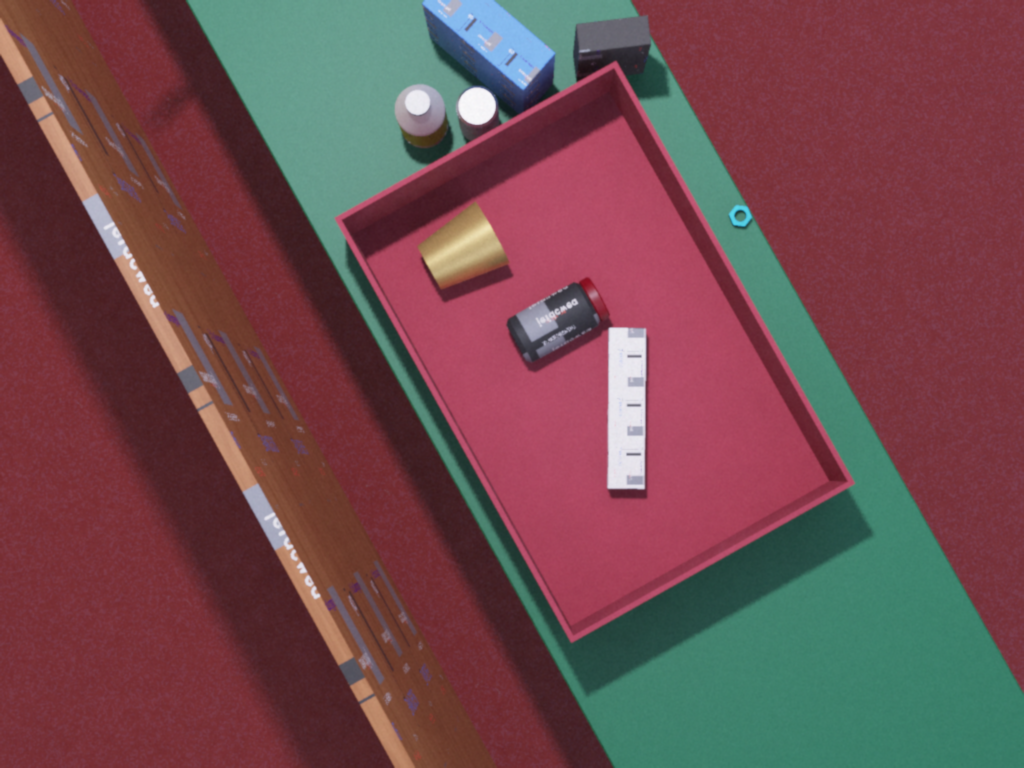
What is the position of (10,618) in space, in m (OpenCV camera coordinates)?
(-0.819, 0.383, 3.531)

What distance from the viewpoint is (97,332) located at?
3.549m

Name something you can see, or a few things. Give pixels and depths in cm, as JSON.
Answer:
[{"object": "can", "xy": [477, 112], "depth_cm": 271.5}, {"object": "box", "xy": [626, 408], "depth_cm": 279.4}]

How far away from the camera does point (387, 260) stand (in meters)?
2.840

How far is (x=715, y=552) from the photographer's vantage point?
270.4 cm

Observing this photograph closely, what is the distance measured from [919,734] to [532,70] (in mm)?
994

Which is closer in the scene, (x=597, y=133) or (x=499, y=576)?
(x=597, y=133)

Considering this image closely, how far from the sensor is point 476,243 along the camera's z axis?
9.031 feet

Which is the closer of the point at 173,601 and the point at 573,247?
the point at 573,247

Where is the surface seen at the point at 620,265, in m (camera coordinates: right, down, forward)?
(0.142, -0.156, 2.838)

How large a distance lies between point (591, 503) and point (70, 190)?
47.46 inches

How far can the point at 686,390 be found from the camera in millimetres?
2830

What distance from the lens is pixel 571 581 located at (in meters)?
2.821

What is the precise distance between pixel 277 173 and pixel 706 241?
3.479 ft

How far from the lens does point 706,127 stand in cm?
355.4

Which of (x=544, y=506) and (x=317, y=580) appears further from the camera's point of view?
(x=544, y=506)

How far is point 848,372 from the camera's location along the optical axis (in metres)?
3.536

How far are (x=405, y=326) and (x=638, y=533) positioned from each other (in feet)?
1.339
